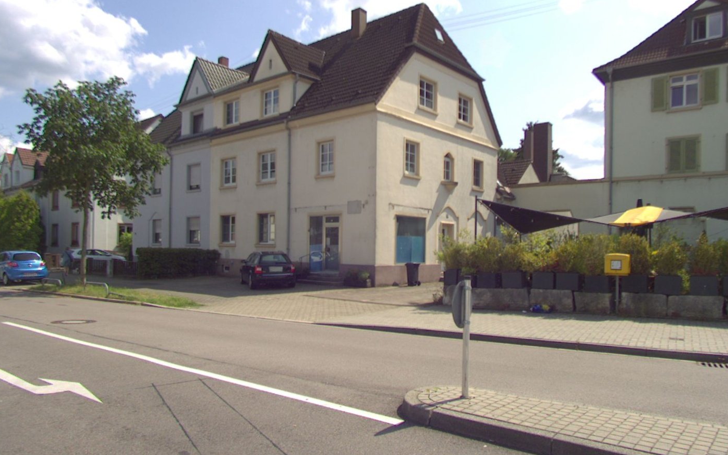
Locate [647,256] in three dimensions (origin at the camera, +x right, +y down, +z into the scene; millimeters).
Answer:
(6519, 644, 11969)

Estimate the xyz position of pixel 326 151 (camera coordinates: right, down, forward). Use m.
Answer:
(-1.65, -3.21, 22.72)

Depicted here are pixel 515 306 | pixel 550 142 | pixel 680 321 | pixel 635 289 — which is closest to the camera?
pixel 680 321

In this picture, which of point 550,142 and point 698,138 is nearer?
point 698,138

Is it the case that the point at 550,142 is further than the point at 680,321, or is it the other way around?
the point at 550,142

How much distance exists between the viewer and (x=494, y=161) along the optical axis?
2850 cm

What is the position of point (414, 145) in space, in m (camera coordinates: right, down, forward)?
(2.22, -3.51, 23.03)

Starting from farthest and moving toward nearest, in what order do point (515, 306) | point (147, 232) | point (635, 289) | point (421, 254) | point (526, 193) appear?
1. point (147, 232)
2. point (526, 193)
3. point (421, 254)
4. point (515, 306)
5. point (635, 289)

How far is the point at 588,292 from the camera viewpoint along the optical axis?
1248cm

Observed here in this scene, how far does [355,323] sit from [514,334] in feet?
11.6

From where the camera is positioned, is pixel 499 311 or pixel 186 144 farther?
pixel 186 144

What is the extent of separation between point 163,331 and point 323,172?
45.5 feet

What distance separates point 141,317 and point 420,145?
47.2ft

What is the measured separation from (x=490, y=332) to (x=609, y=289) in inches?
157

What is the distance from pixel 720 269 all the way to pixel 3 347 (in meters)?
13.9

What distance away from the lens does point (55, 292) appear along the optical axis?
18.9 metres

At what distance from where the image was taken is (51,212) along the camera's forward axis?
146ft

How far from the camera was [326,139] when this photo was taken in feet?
74.4

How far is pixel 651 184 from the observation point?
25411 mm

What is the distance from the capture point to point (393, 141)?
21724 mm

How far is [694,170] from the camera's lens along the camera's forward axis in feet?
80.0

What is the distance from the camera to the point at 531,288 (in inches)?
582

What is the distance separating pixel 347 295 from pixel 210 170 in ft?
45.7
